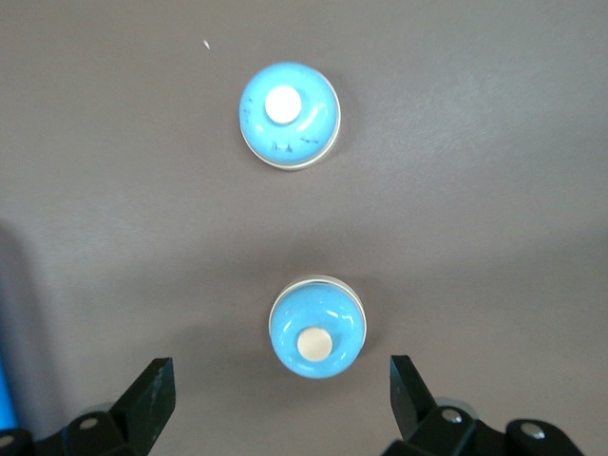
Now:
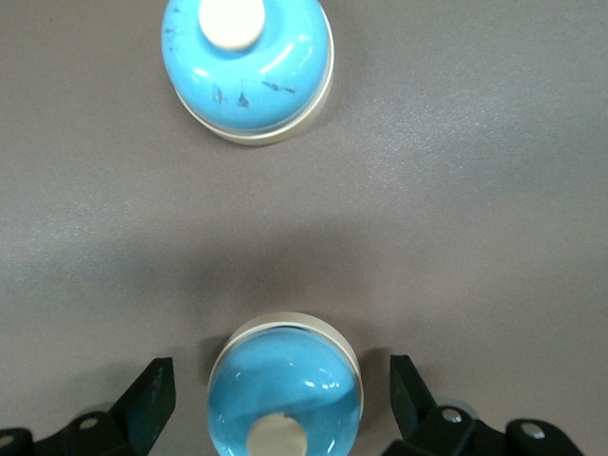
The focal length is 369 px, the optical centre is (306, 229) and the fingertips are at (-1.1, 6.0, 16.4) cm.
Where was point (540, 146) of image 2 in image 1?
[475, 164]
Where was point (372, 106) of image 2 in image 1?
[366, 143]
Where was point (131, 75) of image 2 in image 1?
[214, 129]
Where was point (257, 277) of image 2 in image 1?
[296, 253]
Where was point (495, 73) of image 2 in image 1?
[444, 118]
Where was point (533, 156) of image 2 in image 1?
[471, 170]
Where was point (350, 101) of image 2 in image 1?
[352, 140]
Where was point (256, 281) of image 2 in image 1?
[296, 256]
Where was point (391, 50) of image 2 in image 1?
[376, 107]
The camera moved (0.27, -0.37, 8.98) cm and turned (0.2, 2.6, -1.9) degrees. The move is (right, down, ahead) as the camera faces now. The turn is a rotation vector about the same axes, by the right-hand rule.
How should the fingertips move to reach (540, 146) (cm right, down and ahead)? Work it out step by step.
Match in image 1: (475, 164)
Lens distortion: small
With the camera's turn undone = (475, 164) rotated by (-0.2, -2.6, 1.9) degrees = (457, 172)
Disparity in x = 457 − 540 = -83 px
Pixels from centre = 457 − 306 = 151 px
Depth = (focal length × move right − pixels from centre × move ahead) ÷ disparity = (369 × 0.27 − 151 × 8.98) ÷ (-83) = (99.63 − 1355.98) ÷ (-83) = -1256.35 ÷ (-83) = 15.1 cm
Right of the camera ≈ 9.7 cm
Down from the camera ≈ -3.5 cm
From the fingertips = (right, down, depth) − fingertips = (9.7, -3.5, 15.1) − (-1.1, 6.0, 16.4) = (10.8, -9.5, -1.3) cm
Between the fingers? no
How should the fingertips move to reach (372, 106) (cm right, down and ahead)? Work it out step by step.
Match in image 1: (366, 143)
Lens distortion: small
With the camera's turn undone = (366, 143) rotated by (-0.2, -2.6, 1.9) degrees = (352, 147)
Disparity in y = 147 − 106 = 41 px
Pixels from centre = 147 − 229 = -82 px
Depth = (focal length × move down − pixels from centre × move ahead) ÷ disparity = (369 × (-0.37) − (-82) × 8.98) ÷ 41 = (-136.53 − (-736.36)) ÷ 41 = 599.83 ÷ 41 = 14.6 cm
Right of the camera = (x − centre x) × depth ÷ focal length = (372 − 306) × 14.6 ÷ 369 = 2.6 cm
Down from the camera = (y − centre y) × depth ÷ focal length = (106 − 229) × 14.6 ÷ 369 = -4.9 cm
From the fingertips = (right, down, depth) − fingertips = (2.6, -4.9, 14.6) − (-1.1, 6.0, 16.4) = (3.7, -10.9, -1.8) cm
Between the fingers? no
